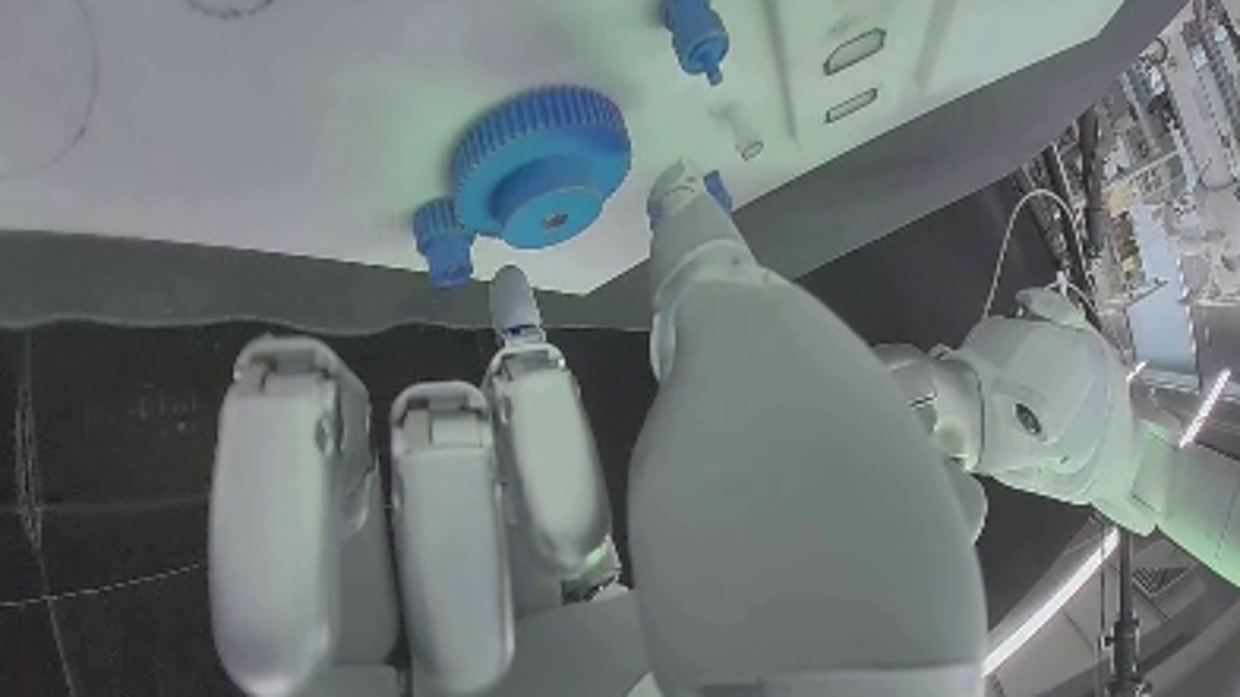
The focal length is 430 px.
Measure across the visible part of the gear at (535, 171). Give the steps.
Actual span ~ 5.8 cm
Edges: (455, 212), (627, 126)
Span in the image = sqrt((627 - 455)**2 + (212 - 126)**2) = 192 px
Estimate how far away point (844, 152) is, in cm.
22.4
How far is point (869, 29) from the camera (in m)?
0.113
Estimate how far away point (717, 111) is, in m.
0.152
